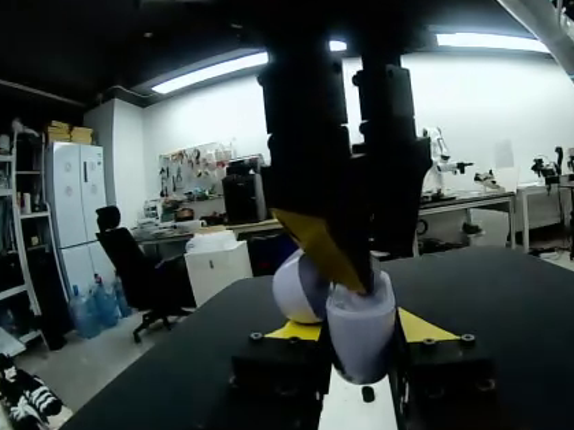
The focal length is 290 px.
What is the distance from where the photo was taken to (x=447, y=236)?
2773mm

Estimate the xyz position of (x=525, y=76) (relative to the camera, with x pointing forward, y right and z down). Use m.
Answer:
(2.342, 2.811, -1.763)

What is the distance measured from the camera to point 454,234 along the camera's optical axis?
2.756 metres

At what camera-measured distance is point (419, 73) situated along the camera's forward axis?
2749 millimetres

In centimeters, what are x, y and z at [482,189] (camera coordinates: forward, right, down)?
(217.1, 174.9, -22.4)

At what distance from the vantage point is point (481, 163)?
2599 millimetres

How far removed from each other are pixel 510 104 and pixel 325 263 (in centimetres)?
368.5

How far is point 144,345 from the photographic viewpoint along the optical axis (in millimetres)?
1990

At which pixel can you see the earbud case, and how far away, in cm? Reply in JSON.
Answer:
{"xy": [363, 338], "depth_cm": 9.7}

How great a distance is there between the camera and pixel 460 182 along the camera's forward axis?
2.416 metres

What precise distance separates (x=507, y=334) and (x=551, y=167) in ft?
9.750

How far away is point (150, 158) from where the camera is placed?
3.697 metres

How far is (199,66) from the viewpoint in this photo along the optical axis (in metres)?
2.944

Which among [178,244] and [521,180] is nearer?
[521,180]

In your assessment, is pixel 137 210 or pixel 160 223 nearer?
pixel 160 223

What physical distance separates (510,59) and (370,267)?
4.002 meters

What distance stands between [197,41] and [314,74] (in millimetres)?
3652

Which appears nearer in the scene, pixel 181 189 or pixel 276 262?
pixel 276 262
